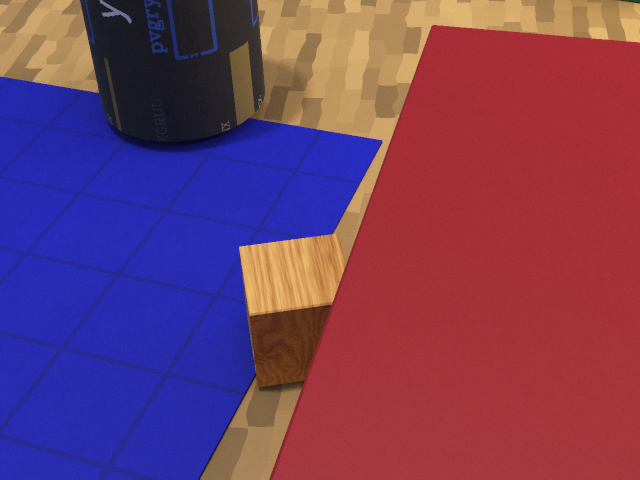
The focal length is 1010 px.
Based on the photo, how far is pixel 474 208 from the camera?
25.0 centimetres

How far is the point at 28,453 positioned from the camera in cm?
31.8

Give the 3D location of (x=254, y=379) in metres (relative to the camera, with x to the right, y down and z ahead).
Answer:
(-0.022, 0.047, 0.340)

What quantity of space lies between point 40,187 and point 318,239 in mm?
148

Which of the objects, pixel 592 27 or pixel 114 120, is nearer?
pixel 114 120

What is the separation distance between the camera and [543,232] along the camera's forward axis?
0.242m

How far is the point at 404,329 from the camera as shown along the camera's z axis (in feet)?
0.718

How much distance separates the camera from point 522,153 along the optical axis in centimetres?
26.8

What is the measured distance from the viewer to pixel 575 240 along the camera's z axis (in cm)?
23.9

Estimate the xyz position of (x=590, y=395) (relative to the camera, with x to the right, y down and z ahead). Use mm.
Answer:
(54, 31, 202)

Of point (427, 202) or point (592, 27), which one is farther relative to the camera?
point (592, 27)

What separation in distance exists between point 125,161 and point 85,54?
10.5cm

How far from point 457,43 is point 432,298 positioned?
0.117m

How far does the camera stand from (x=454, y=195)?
255mm

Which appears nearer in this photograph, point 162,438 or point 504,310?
point 504,310

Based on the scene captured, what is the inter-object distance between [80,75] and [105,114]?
57mm

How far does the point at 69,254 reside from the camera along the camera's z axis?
393mm
